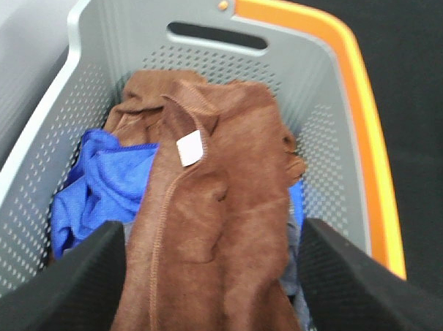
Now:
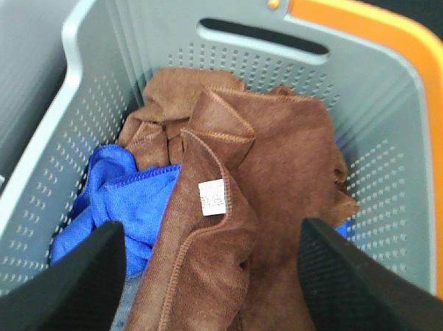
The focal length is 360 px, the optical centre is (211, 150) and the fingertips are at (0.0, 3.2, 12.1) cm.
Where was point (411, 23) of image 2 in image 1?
[319, 12]
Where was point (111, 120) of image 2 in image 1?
[97, 110]
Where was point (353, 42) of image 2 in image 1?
[283, 32]
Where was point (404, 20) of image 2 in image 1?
[315, 11]
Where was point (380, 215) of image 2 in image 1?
[323, 170]
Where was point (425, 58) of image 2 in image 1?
[333, 35]
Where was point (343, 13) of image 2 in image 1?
[273, 9]
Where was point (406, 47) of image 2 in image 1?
[319, 30]
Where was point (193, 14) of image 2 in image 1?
[163, 20]
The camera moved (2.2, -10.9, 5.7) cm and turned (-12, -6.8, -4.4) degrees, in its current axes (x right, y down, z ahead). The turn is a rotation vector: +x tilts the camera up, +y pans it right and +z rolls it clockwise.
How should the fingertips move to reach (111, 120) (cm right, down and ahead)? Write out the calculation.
Match in image 1: (97, 110)
Lens distortion: small
With the camera's turn undone = (97, 110) rotated by (12, 6.8, 4.4) degrees = (145, 26)
Parallax in y = 26 - 120 = -94 px
Pixels from centre = 26 - 150 = -124 px
Depth = (focal length * move down - pixels from centre * move ahead) / parallax = (360 * (-10.9) - (-124) * 5.7) / (-94) = (-3924 - (-706.8)) / (-94) = -3217.2 / (-94) = 34.2 cm
Right of the camera = (x - centre x) * depth / focal length = (111 - 211) * 34.2 / 360 = -9.5 cm
Down from the camera = (y - centre y) * depth / focal length = (120 - 150) * 34.2 / 360 = -2.9 cm
From the fingertips = (right, down, depth) - fingertips = (-9.5, -2.9, 34.2) - (0.0, 3.2, 12.1) = (-9.5, -6.1, 22.1) cm
Between the fingers? no
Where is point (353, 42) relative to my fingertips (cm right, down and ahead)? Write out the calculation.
Match in image 1: (283, 32)
Lens distortion: small
With the camera's turn undone = (283, 32) rotated by (12, 6.8, 4.4) degrees = (352, -56)
Parallax in y = -56 - 42 = -98 px
Pixels from centre = -56 - 150 = -206 px
Depth = (focal length * move down - pixels from centre * move ahead) / parallax = (360 * (-10.9) - (-206) * 5.7) / (-98) = (-3924 - (-1174.2)) / (-98) = -2749.8 / (-98) = 28.1 cm
Right of the camera = (x - centre x) * depth / focal length = (353 - 211) * 28.1 / 360 = 11.1 cm
Down from the camera = (y - centre y) * depth / focal length = (42 - 150) * 28.1 / 360 = -8.4 cm
From the fingertips = (right, down, depth) - fingertips = (11.1, -8.4, 28.1) - (0.0, 3.2, 12.1) = (11.1, -11.6, 16.0) cm
Between the fingers? no
